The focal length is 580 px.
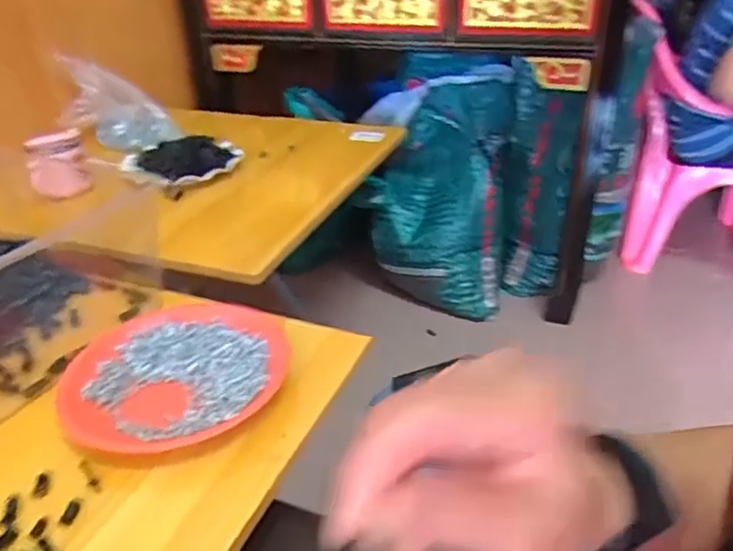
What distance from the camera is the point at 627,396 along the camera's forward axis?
4.920ft

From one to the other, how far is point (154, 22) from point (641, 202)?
1339 mm

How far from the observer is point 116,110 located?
1.09 metres

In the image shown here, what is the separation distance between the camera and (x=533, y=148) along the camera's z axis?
1.37 metres

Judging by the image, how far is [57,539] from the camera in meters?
0.41

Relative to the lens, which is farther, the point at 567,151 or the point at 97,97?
the point at 567,151

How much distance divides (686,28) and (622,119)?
3.491 ft

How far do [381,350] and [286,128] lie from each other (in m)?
0.55

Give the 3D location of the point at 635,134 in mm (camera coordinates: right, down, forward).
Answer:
(595, -311, 1273)

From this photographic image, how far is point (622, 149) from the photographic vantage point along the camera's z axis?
1285mm

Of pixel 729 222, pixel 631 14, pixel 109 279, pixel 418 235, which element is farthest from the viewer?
pixel 729 222

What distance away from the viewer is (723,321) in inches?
61.59

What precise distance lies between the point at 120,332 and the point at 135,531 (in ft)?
0.72

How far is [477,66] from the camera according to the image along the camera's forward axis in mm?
1350

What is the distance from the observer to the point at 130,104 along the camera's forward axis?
109.6 centimetres

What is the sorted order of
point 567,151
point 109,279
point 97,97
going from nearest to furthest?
point 109,279
point 97,97
point 567,151

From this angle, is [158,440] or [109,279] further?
[109,279]

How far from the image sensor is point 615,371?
1.50 m

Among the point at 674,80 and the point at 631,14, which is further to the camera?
the point at 674,80

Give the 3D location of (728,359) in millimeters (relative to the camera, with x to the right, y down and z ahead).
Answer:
(991, 231, 1554)

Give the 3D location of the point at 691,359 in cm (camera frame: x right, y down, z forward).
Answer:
(88.1, 22.9, 154.2)

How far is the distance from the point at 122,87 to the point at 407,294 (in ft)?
2.66

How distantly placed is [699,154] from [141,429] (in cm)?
145.5
